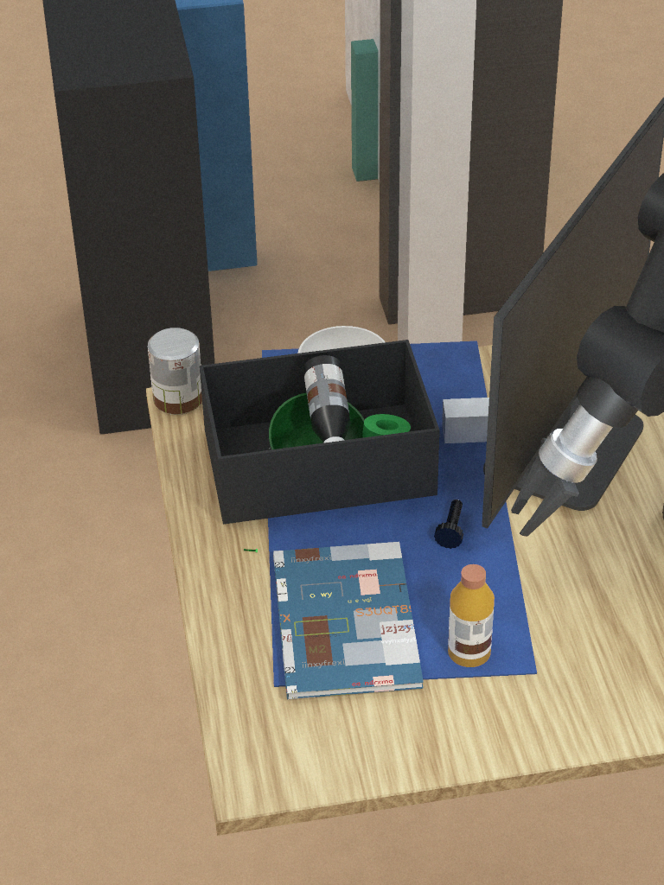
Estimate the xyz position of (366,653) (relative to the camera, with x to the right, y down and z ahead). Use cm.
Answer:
(4.3, 26.6, 225.8)

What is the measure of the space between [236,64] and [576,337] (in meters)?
1.897

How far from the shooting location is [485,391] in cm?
265.5

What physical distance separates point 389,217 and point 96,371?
75.7 cm

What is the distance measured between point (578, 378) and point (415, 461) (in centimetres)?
26.1

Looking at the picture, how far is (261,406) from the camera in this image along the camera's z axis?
2.585m

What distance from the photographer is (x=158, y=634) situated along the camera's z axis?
3544 millimetres

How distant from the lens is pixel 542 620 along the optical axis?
2.315 meters

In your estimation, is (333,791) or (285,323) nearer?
(333,791)

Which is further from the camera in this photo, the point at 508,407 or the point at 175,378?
the point at 175,378

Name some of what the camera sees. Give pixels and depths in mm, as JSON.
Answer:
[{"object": "can", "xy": [175, 371], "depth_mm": 2570}, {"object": "bolt", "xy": [450, 528], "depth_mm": 2386}]

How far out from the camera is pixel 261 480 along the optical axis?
2413 mm

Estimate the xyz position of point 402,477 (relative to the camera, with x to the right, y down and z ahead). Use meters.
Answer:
(0.096, 0.048, 2.456)

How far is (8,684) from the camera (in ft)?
11.329

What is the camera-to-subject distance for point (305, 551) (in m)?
2.394

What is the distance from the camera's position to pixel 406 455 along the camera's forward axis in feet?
7.971

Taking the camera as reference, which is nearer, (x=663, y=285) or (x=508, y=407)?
(x=663, y=285)

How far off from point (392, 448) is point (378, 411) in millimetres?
211
